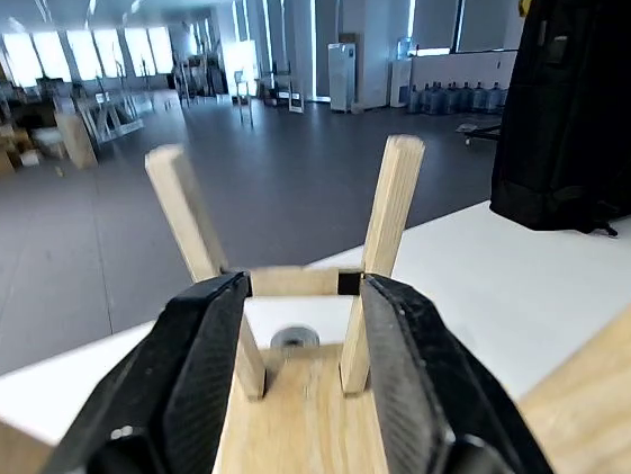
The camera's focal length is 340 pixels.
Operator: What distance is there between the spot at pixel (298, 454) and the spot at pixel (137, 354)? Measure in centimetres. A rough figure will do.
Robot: 28
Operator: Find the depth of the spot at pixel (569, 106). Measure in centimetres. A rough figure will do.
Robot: 55
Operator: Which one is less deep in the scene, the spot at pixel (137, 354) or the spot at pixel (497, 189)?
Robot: spot at pixel (137, 354)
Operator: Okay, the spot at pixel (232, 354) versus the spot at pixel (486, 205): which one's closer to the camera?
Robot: spot at pixel (232, 354)
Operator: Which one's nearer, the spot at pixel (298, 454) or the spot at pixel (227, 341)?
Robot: spot at pixel (227, 341)
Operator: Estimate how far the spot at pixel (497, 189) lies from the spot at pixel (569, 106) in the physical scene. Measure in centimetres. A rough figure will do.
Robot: 19
